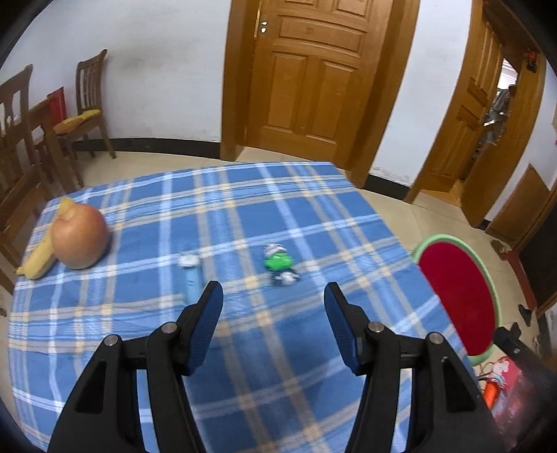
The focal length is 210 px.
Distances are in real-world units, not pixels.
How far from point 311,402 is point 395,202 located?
1.476 m

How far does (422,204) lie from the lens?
1.390m

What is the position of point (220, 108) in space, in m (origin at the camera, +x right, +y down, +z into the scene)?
(-0.333, -0.736, 1.107)

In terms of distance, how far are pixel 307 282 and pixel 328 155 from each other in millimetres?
1422

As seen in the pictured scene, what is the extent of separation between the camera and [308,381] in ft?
0.461

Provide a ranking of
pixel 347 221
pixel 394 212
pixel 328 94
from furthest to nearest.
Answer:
1. pixel 394 212
2. pixel 328 94
3. pixel 347 221

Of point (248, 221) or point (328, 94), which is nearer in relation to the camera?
point (248, 221)

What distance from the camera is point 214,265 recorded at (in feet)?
0.673

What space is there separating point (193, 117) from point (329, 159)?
99.0 cm

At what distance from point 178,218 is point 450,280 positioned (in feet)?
1.696

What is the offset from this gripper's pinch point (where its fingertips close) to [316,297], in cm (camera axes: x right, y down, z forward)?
(3.9, 2.9, 6.6)

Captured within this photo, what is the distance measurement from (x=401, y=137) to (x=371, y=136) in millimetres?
204

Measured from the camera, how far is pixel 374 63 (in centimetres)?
90.6

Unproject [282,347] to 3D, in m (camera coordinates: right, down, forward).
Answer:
(0.006, 0.097, 0.159)

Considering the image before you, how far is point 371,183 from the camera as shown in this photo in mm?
1313

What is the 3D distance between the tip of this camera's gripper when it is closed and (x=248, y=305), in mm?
65

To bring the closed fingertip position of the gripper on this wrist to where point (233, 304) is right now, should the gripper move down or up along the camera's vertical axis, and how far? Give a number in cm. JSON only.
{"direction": "down", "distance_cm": 3.0}

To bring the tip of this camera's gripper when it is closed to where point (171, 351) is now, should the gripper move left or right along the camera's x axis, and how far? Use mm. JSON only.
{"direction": "left", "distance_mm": 38}

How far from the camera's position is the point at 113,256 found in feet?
0.612

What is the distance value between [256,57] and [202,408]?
1540 millimetres

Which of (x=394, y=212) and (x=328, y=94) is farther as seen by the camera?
(x=394, y=212)

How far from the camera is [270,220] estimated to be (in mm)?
259

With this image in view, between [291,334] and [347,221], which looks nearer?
[291,334]

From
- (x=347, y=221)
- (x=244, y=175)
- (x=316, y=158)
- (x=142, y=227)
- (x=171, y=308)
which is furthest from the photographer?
(x=316, y=158)

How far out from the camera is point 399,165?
3.870 feet

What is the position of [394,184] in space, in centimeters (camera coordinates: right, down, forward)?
(81.0, -31.6, 128.0)

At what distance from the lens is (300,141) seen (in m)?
1.415
